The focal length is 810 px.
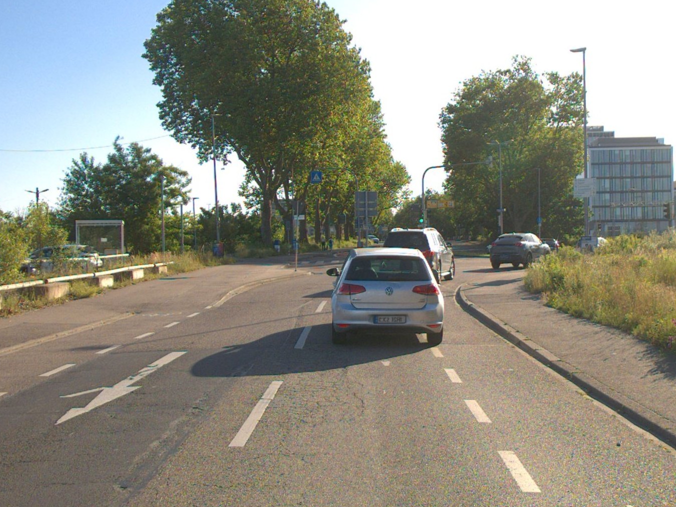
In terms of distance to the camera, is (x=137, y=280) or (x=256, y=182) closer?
(x=137, y=280)

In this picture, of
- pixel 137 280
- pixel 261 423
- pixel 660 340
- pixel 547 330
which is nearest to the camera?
pixel 261 423

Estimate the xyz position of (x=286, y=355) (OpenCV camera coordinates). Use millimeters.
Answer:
(-714, 1348, 11234)

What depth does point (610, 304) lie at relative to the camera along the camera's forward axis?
643 inches

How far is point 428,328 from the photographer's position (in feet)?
38.7

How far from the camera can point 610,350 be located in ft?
36.1

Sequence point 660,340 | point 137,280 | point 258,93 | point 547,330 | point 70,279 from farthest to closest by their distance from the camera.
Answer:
point 258,93, point 137,280, point 70,279, point 547,330, point 660,340

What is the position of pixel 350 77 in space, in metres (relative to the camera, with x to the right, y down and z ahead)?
(1.00, -13.83, 66.34)

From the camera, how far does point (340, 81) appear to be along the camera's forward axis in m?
65.5

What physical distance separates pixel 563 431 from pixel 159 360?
20.8ft

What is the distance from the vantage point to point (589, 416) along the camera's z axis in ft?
23.9

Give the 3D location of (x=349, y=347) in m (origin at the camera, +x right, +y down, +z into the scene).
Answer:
(0.18, 1.35, 12.16)

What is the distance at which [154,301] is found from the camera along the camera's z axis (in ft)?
72.5

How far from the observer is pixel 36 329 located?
16.4 m

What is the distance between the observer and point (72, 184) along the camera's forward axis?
43.9 meters

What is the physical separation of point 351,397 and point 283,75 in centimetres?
6072

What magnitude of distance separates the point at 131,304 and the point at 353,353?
11545 mm

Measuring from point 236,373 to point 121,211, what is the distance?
3659 cm

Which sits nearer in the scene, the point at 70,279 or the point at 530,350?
the point at 530,350

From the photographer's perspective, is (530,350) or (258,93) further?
(258,93)

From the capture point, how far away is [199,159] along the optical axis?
74.9 m

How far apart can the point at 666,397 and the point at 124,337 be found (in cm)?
978

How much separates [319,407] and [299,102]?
58593 millimetres
